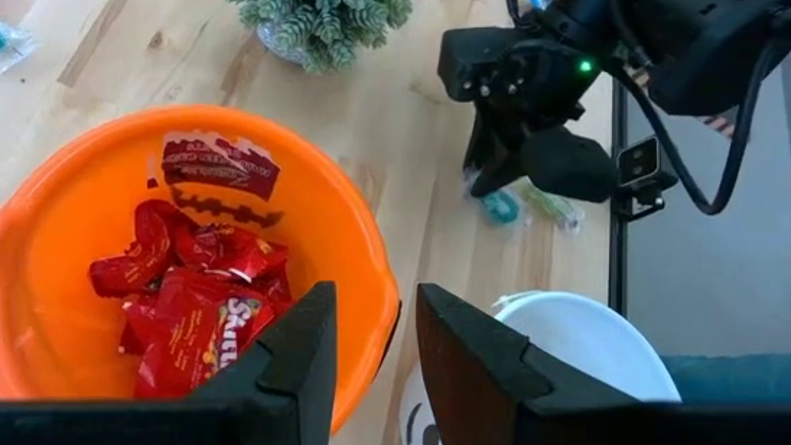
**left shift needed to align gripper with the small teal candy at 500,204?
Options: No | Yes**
No

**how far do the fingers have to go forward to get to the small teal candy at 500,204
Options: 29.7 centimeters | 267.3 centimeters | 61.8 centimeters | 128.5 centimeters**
29.7 centimeters

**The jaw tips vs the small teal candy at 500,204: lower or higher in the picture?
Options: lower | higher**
lower

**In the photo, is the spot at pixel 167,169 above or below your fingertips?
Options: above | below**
above

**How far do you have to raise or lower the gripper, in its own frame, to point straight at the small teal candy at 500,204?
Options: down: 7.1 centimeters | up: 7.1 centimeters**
down: 7.1 centimeters

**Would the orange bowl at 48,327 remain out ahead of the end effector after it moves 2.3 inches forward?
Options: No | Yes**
Yes

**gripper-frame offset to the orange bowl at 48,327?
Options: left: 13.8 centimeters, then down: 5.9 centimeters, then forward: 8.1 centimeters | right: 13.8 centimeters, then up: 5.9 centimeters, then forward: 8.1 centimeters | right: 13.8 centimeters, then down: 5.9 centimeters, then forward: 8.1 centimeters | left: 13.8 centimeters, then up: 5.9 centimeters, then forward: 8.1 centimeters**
left: 13.8 centimeters, then down: 5.9 centimeters, then forward: 8.1 centimeters

